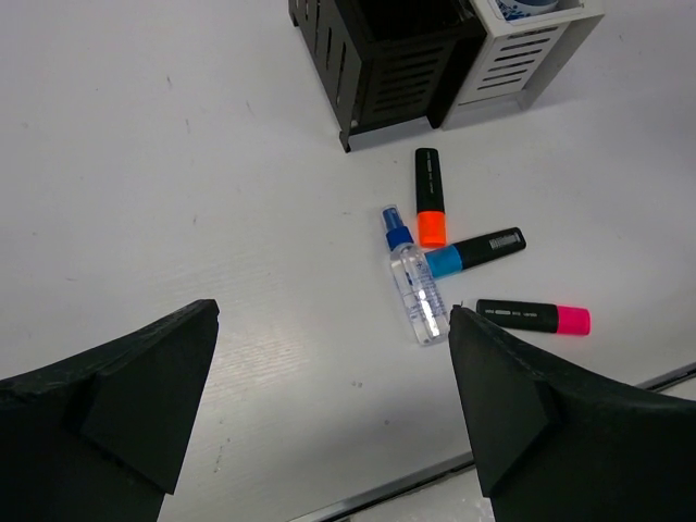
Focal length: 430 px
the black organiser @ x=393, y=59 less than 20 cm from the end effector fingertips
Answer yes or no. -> no
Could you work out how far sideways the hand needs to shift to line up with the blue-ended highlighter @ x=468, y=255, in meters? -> right by 0.116 m
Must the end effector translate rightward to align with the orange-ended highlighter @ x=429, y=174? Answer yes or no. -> yes
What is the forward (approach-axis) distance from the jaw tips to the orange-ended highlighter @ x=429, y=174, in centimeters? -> 25.4 cm
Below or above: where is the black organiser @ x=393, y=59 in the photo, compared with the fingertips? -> above
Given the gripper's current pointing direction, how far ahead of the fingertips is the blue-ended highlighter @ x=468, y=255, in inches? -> 7.0 in
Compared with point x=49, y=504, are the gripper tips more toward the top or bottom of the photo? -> top
